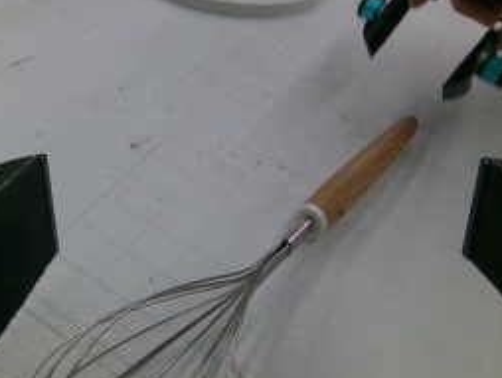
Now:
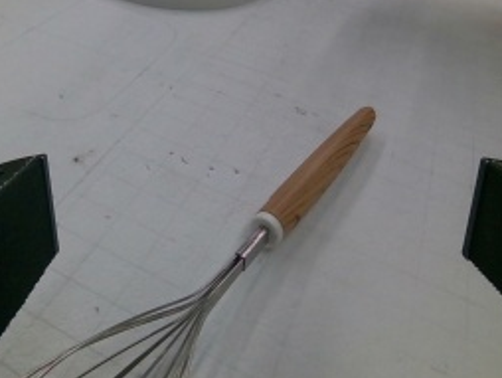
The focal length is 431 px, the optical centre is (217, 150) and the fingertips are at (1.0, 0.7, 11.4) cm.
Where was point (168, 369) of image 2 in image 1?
[218, 338]
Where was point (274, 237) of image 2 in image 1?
[318, 228]
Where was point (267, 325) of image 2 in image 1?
[309, 308]
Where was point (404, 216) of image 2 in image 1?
[442, 221]
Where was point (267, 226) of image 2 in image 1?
[313, 216]
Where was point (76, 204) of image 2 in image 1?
[132, 186]
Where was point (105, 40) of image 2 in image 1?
[160, 40]
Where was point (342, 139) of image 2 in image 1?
[385, 144]
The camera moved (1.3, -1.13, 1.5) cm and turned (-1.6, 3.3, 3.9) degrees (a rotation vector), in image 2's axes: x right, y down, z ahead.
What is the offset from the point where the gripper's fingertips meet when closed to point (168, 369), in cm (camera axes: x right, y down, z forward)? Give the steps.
Same point in image 1: (218, 338)
Lens distortion: small
Without the rotation = (218, 338) rotated by (1.6, -3.3, -3.9) degrees = (206, 324)
Disparity in y = 324 - 369 = -45 px
Pixels from centre = 324 - 150 = 174 px
Depth = (focal length * move down - pixels from centre * move ahead) / disparity = (431 * (-1.13) - 174 * 1.5) / (-45) = (-487.03 - 261) / (-45) = -748.03 / (-45) = 16.6 cm
Right of the camera = (x - centre x) * depth / focal length = (168 - 217) * 16.6 / 431 = -1.9 cm
Down from the camera = (y - centre y) * depth / focal length = (369 - 150) * 16.6 / 431 = 8.4 cm
From the fingertips = (right, down, depth) - fingertips = (-1.9, 8.4, 16.6) - (1.0, 0.7, 11.4) = (-2.9, 7.7, 5.2) cm
Between the fingers? no
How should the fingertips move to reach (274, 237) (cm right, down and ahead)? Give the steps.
Same point in image 1: (318, 228)
Lens distortion: small
Without the rotation = (318, 228) rotated by (1.6, -3.3, -3.9) degrees = (296, 209)
Disparity in y = 209 - 237 = -28 px
Pixels from centre = 209 - 150 = 59 px
Depth = (focal length * move down - pixels from centre * move ahead) / disparity = (431 * (-1.13) - 59 * 1.5) / (-28) = (-487.03 - 88.5) / (-28) = -575.53 / (-28) = 20.6 cm
Right of the camera = (x - centre x) * depth / focal length = (274 - 217) * 20.6 / 431 = 2.7 cm
Down from the camera = (y - centre y) * depth / focal length = (237 - 150) * 20.6 / 431 = 4.2 cm
From the fingertips = (right, down, depth) - fingertips = (2.7, 4.2, 20.6) - (1.0, 0.7, 11.4) = (1.7, 3.5, 9.2) cm
Between the fingers? no
